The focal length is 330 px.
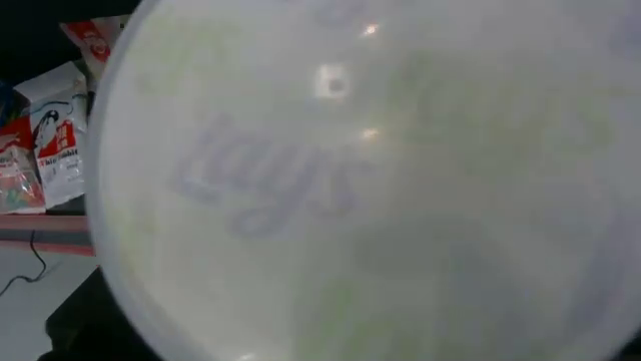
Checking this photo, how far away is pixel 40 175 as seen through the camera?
0.569 m

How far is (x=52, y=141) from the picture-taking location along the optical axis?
1.732ft

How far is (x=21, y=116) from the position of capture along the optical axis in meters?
0.586

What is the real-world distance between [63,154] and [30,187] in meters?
0.114

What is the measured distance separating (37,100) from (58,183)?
0.157 metres

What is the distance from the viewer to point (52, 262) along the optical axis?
1.256 m

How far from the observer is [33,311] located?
124.3cm

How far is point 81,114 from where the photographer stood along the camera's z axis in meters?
0.511

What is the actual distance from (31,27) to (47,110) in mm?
138

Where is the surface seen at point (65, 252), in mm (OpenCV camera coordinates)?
(-925, 251, 1201)

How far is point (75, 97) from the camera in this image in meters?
0.517

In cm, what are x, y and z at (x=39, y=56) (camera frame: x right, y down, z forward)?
(-51.7, -23.7, 60.7)

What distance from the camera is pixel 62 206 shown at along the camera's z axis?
543 mm

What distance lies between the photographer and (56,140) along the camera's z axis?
52.5 centimetres

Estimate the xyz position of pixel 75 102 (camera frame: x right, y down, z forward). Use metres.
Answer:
(-0.382, -0.128, 0.515)
